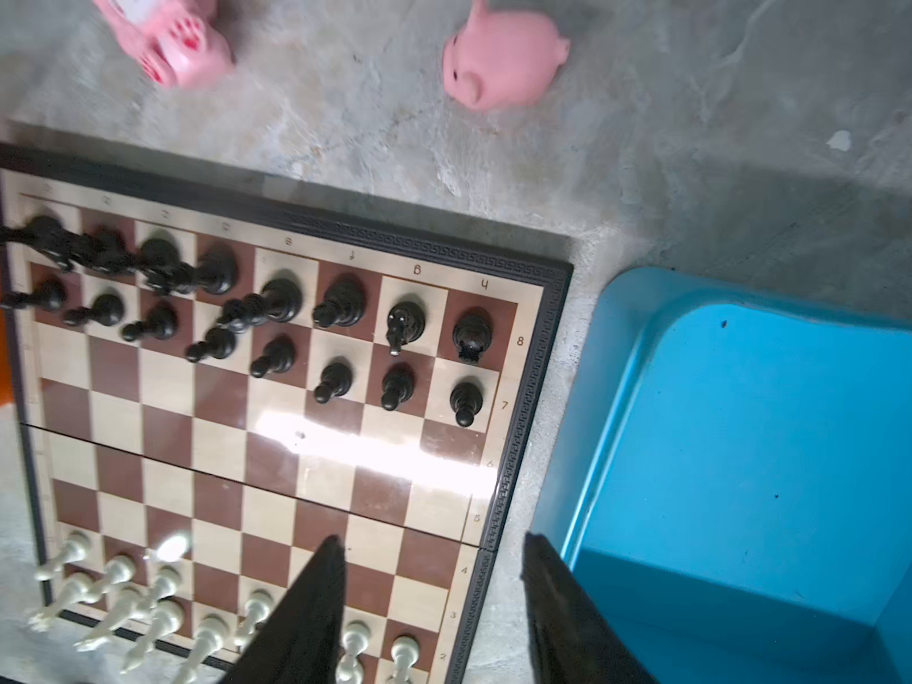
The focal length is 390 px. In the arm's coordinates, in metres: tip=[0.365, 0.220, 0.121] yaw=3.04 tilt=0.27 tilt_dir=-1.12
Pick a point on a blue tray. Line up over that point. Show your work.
Blue tray: pixel (757, 415)
Spot straight below the gripper: (454, 407)
Offset right in the picture ≈ 0.143 m
Offset up in the picture ≈ -0.007 m
Picture right, in the arm's axes = (cos(yaw), sin(yaw)) = (cos(3.04), sin(3.04)) = (-0.995, 0.101)
Picture up, in the arm's axes = (-sin(yaw), cos(yaw)) = (-0.101, -0.995)
Move = offset right · picture right + offset up · picture up = 0.143 · (-0.995, 0.101) + (-0.007) · (-0.101, -0.995) = (-0.142, 0.021) m
New position = tip + move = (0.365, 0.220) + (-0.142, 0.021) = (0.223, 0.241) m
Length of the move = √((-0.142)² + 0.021²) = 0.144 m
Already lined up (within 0.02 m)? 0.144 ≥ 0.02, so no
